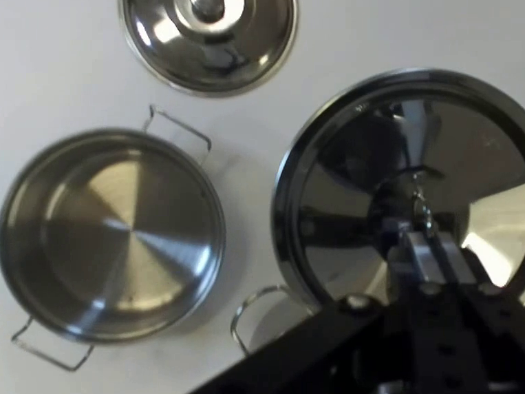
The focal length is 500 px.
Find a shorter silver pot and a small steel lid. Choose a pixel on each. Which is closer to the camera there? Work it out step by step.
Shorter silver pot: at (113, 238), depth ≈ 25.7 cm
Small steel lid: at (345, 182), depth ≈ 17.2 cm
Depths: 17.2 < 25.7
Closer: small steel lid
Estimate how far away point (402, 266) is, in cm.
15.6
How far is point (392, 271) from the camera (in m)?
0.160
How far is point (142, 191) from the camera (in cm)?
25.4
